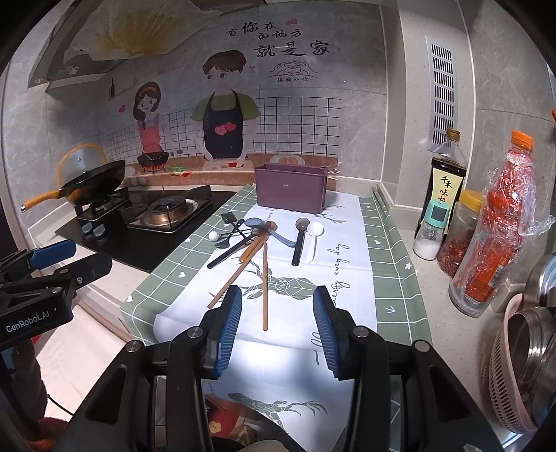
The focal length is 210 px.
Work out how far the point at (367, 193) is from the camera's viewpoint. 64.0 centimeters
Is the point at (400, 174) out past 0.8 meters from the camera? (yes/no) no
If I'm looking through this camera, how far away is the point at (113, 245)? 42.6 centimeters
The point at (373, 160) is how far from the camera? 59.6 centimeters
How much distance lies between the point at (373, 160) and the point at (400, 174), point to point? 19.7 centimeters
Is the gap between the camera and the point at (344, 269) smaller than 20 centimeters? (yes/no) no
